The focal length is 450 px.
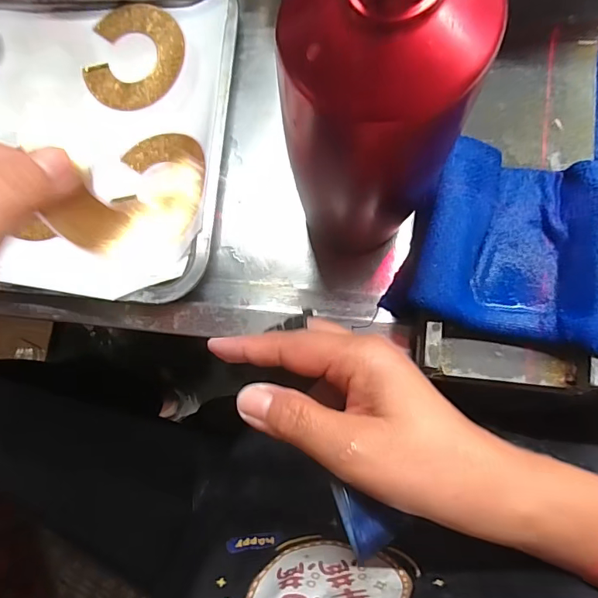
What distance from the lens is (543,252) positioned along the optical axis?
29.3cm

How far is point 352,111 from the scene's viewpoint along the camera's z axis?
179 mm

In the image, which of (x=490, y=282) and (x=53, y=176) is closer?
(x=53, y=176)

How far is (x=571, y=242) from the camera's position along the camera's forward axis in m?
0.285

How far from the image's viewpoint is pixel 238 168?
1.143ft

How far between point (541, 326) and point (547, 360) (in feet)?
0.083

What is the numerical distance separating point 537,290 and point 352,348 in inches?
5.98

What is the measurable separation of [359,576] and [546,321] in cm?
18.3

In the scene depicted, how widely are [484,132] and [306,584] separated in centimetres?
30.6

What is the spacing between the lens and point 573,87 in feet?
1.087

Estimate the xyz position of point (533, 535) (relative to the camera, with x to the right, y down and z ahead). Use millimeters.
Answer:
(95, 98, 185)

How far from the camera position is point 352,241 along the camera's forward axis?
315 millimetres

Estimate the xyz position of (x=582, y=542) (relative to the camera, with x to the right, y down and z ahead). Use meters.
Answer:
(0.115, 0.100, 0.187)

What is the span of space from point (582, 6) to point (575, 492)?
29.5 centimetres

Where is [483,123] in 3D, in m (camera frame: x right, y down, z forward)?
(0.123, -0.117, 0.331)

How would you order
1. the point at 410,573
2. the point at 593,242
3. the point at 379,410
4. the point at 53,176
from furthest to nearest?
the point at 593,242, the point at 410,573, the point at 379,410, the point at 53,176

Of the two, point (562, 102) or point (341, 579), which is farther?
point (562, 102)

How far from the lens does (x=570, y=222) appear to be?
287 mm

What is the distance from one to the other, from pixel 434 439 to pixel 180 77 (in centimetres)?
32.4

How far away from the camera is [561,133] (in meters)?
0.325

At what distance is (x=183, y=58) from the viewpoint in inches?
14.20

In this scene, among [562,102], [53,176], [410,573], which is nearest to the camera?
[53,176]

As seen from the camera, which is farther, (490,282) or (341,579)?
(490,282)
